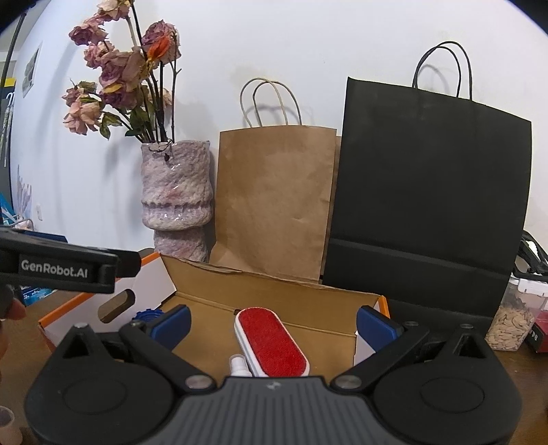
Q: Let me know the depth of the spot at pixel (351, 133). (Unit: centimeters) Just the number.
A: 26.1
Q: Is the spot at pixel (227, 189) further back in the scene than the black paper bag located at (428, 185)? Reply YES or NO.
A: YES
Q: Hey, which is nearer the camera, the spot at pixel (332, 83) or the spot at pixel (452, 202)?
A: spot at pixel (452, 202)
